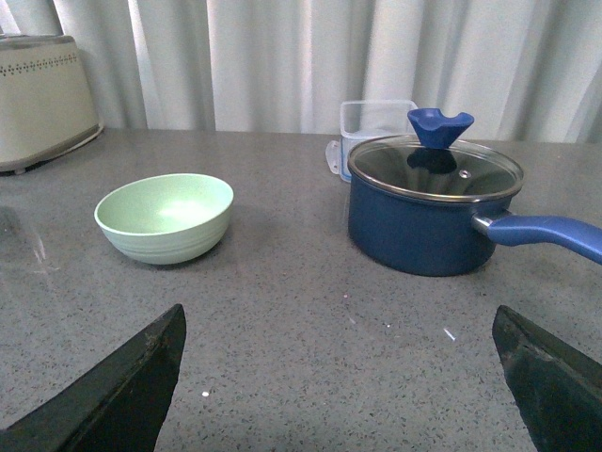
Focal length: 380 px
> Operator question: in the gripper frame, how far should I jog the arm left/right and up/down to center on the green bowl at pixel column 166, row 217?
16.8 cm to the left and 13.8 cm down.
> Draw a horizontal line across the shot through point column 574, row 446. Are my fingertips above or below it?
Above.
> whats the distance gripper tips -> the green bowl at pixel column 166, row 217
About 38.2 cm.
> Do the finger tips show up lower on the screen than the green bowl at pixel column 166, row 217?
Yes.
